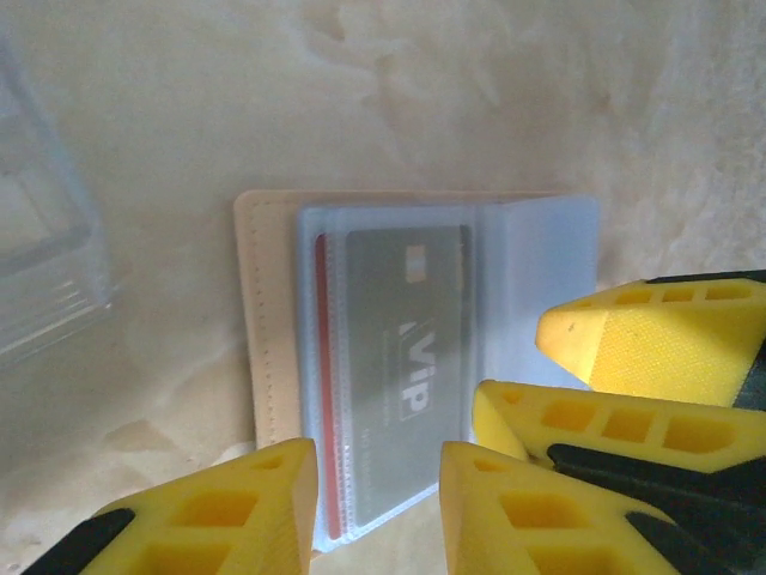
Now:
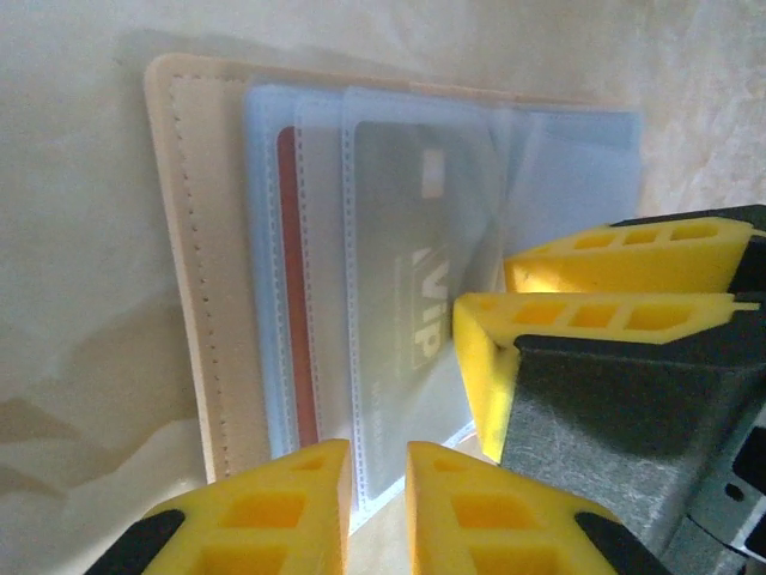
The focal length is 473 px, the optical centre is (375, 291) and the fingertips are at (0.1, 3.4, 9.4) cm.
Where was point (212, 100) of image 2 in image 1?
[276, 217]
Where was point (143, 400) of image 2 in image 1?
[221, 425]
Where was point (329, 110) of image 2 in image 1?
[346, 220]
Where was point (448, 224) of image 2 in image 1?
[431, 302]
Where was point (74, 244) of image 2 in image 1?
[184, 315]
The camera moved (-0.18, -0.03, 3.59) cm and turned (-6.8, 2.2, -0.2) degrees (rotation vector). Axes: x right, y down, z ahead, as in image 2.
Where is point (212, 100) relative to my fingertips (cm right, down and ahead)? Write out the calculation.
Same point in image 1: (276, 217)
Lens distortion: small
Corrected for the turn = (276, 217) rotated by (6.8, -2.2, 0.2) degrees = (254, 157)
Shift in y = 157 - 100 = 57 px
Pixels from centre = 157 - 291 = -134 px
Depth = (focal length × move down - pixels from centre × move ahead) / shift = (473 × (-0.03) - (-134) × 3.59) / 57 = (-14.19 - (-481.06)) / 57 = 466.87 / 57 = 8.2 cm
Right of the camera = (x - centre x) × depth / focal length = (212 - 375) × 8.2 / 473 = -2.8 cm
Down from the camera = (y - centre y) × depth / focal length = (100 - 291) × 8.2 / 473 = -3.3 cm
From the fingertips = (right, down, depth) - fingertips = (-2.8, -3.3, 8.2) - (0.1, 3.4, 9.4) = (-2.9, -6.7, -1.2) cm
Between the fingers? no
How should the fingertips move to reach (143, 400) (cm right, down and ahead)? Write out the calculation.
Same point in image 1: (221, 425)
Lens distortion: small
Corrected for the turn = (221, 425) rotated by (6.8, -2.2, 0.2) degrees = (205, 367)
Shift in x = 205 - 143 = 62 px
Pixels from centre = 205 - 375 = -170 px
Depth = (focal length × move right - pixels from centre × move ahead) / shift = (473 × (-0.18) - (-170) × 3.59) / 62 = (-85.14 - (-610.3)) / 62 = 525.16 / 62 = 8.5 cm
Right of the camera = (x - centre x) × depth / focal length = (143 - 375) × 8.5 / 473 = -4.2 cm
Down from the camera = (y - centre y) × depth / focal length = (400 - 291) × 8.5 / 473 = 2.0 cm
From the fingertips = (right, down, depth) - fingertips = (-4.2, 2.0, 8.5) - (0.1, 3.4, 9.4) = (-4.3, -1.4, -0.9) cm
Between the fingers? maybe
